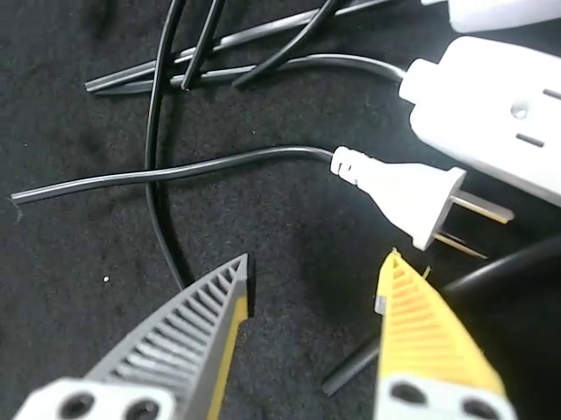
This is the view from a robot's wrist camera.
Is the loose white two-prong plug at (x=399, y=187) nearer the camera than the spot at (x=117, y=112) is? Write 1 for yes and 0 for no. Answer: 1
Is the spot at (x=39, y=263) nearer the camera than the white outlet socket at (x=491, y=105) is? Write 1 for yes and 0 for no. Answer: 0
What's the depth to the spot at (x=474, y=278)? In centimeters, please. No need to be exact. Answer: ~12 centimeters.
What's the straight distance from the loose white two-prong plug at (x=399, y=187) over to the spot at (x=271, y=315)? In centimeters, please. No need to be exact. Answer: ~6 centimeters.
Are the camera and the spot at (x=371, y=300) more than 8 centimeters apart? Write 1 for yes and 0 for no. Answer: 1
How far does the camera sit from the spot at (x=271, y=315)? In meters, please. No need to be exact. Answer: ~0.14 meters.
